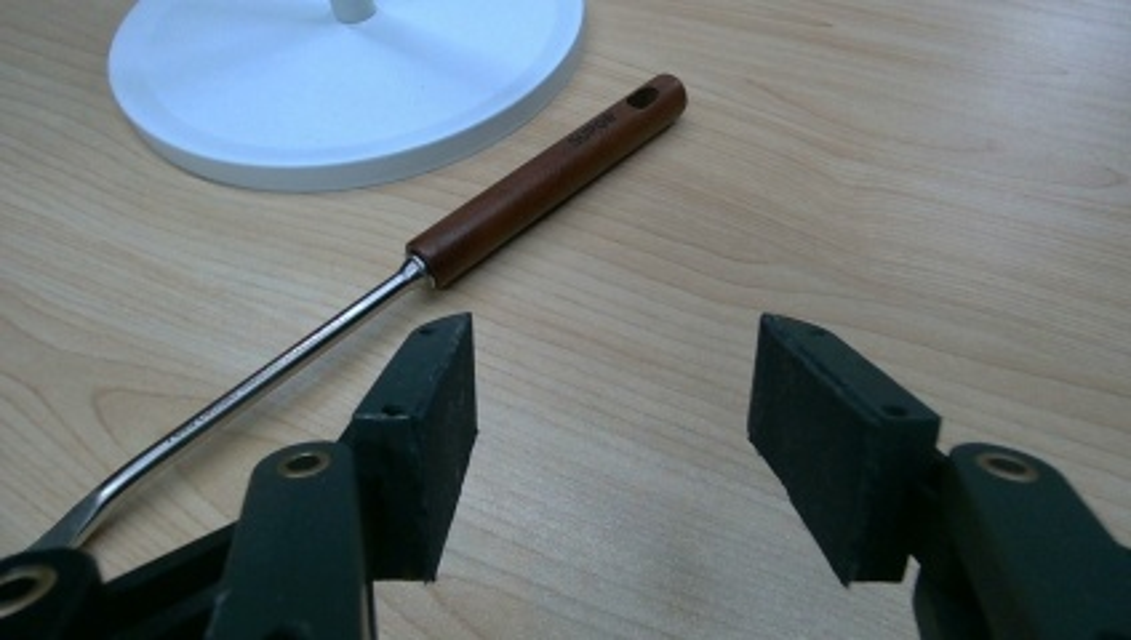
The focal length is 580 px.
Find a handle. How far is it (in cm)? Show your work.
Pixel: (524, 196)
Edges: (536, 156), (568, 199)
Size in the image = sqrt((568 - 536)**2 + (199 - 156)**2) = 54 px
Actual size ~ 1.8 cm
Depth = focal length * actual size / size in the image = 580 * 1.8 / 54 = 19.3 cm
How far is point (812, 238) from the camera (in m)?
0.20
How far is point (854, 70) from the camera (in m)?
0.25
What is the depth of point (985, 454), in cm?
6.7
